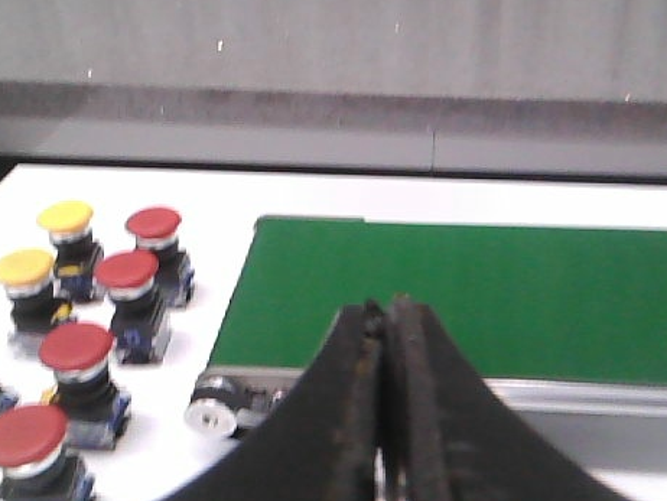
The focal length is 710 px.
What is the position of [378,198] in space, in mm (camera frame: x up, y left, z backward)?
(48, -42, -658)

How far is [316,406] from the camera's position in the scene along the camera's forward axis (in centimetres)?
8.1

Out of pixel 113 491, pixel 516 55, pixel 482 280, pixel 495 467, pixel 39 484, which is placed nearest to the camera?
pixel 495 467

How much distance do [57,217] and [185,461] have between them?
199 mm

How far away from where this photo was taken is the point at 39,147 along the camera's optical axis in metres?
0.718

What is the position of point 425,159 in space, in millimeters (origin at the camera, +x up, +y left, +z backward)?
(88, -89, -676)

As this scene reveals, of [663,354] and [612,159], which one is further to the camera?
[612,159]

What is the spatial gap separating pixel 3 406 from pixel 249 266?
0.162 meters

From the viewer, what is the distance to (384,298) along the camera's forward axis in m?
0.440

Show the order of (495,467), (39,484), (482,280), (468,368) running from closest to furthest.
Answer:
1. (495,467)
2. (468,368)
3. (39,484)
4. (482,280)

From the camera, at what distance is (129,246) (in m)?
0.610

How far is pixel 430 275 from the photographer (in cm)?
45.6

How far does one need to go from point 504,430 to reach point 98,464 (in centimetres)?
40.8

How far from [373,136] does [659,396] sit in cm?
36.8

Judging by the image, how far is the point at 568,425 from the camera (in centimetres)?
43.9

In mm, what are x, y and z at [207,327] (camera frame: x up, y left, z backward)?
(-54, 91, -527)

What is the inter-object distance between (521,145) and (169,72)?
341 millimetres

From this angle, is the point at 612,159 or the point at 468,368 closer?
the point at 468,368

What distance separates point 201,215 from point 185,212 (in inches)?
0.63

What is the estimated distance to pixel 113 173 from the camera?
708 mm

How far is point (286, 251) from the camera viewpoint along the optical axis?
0.482m

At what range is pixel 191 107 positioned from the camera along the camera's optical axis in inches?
26.16

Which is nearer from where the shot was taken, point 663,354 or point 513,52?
point 663,354
